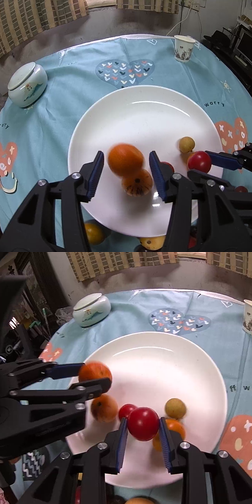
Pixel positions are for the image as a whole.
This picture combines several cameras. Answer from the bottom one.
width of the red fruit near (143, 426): 1.1 inches.
